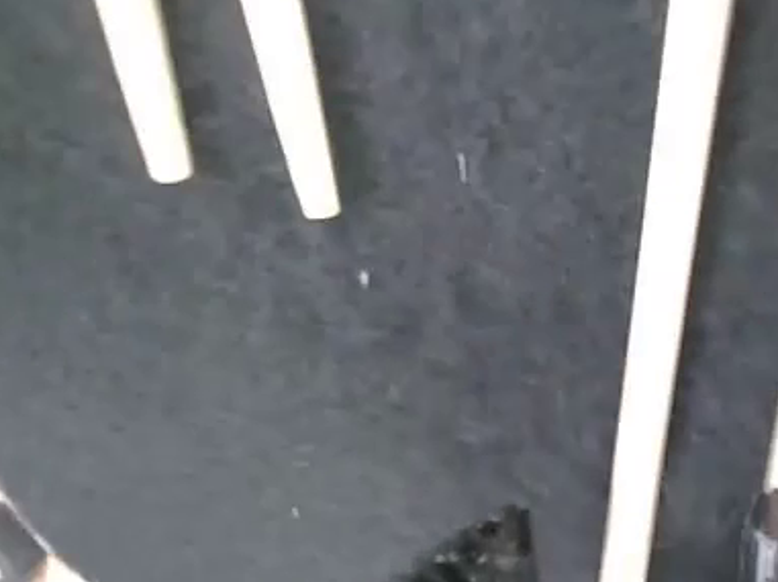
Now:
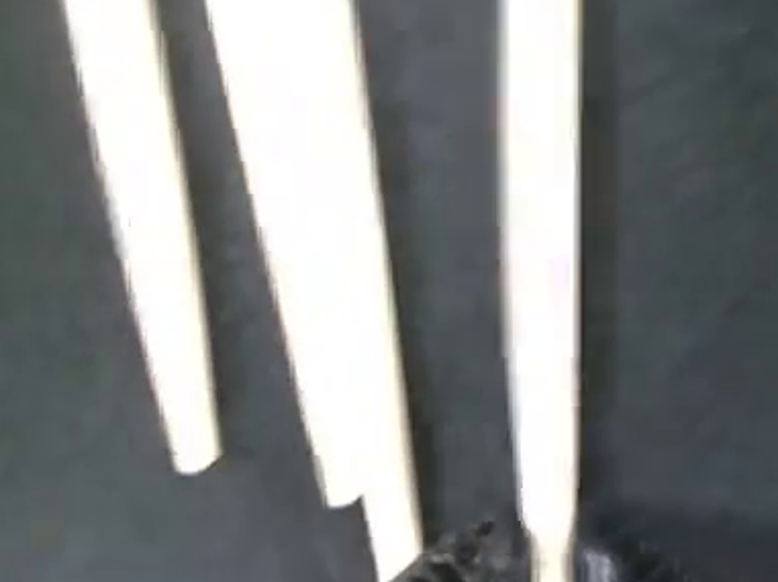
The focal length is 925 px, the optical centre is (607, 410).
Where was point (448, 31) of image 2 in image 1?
out of view
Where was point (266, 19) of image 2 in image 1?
out of view
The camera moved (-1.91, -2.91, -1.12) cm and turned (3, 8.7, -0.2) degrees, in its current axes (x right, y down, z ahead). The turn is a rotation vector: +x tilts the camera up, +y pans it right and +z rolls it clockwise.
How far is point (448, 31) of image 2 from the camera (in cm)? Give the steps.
Same point in image 1: out of view, so can't triangulate
Depth ≈ 10.0 cm
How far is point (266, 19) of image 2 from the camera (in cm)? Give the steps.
Same point in image 1: out of view, so can't triangulate
Depth ≈ 9.9 cm
